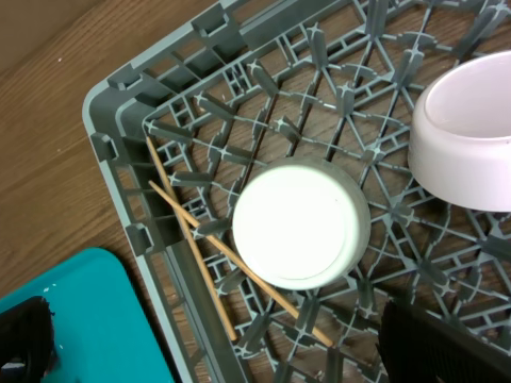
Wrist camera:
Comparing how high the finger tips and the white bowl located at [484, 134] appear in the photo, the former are lower.
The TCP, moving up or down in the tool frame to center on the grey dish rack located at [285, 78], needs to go 3 centimetres up.
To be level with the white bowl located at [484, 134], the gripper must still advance 13 centimetres.
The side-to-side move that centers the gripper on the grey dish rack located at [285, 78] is 7 centimetres right.
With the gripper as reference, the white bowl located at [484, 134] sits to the right.
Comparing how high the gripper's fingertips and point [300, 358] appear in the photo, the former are higher.
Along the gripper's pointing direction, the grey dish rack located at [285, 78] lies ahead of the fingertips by 30 centimetres.
